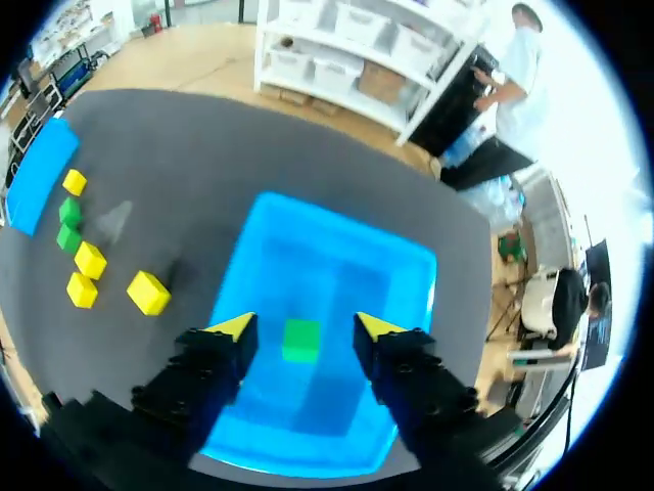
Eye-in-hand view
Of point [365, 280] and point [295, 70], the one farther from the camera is point [295, 70].
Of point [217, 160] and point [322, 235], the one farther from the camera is point [217, 160].
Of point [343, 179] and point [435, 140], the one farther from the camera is point [435, 140].
